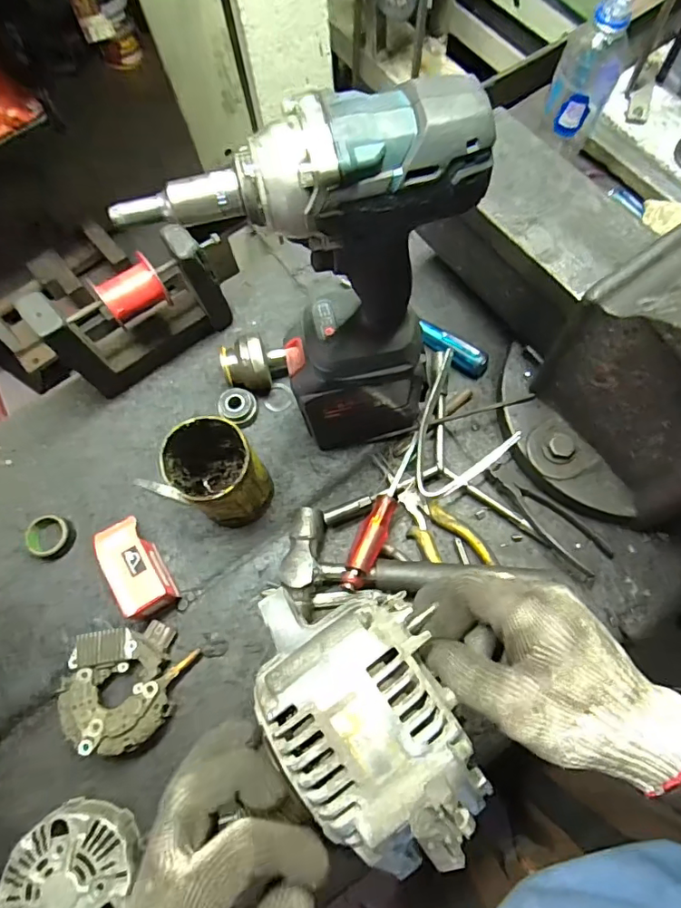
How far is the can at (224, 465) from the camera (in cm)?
47.5
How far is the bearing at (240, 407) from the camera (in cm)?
54.5
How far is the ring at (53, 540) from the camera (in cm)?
50.4
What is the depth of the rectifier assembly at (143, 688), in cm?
45.9
